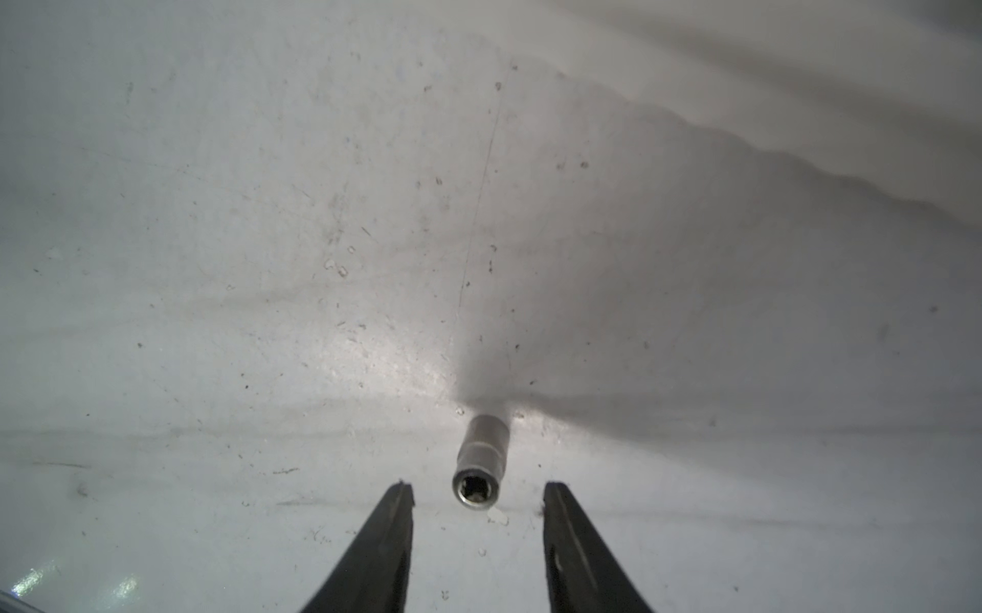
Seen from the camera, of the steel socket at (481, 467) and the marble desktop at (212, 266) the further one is the marble desktop.
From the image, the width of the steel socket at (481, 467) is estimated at 1.5 cm.
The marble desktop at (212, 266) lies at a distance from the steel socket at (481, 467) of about 11.6 cm.
